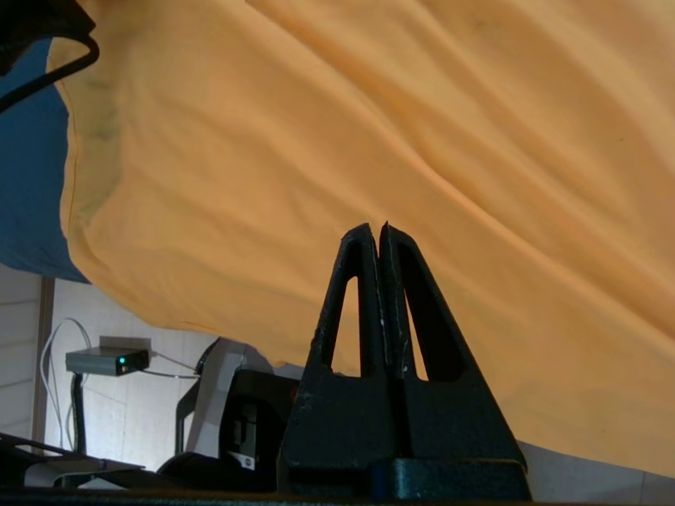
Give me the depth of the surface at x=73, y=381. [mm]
About 1498mm.

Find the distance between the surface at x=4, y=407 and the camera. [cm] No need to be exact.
About 147cm.

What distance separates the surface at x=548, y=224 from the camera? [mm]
About 246mm.

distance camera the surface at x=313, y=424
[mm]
About 78mm.

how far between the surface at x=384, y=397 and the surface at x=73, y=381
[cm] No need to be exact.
About 171cm.

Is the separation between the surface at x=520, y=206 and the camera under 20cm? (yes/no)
No.

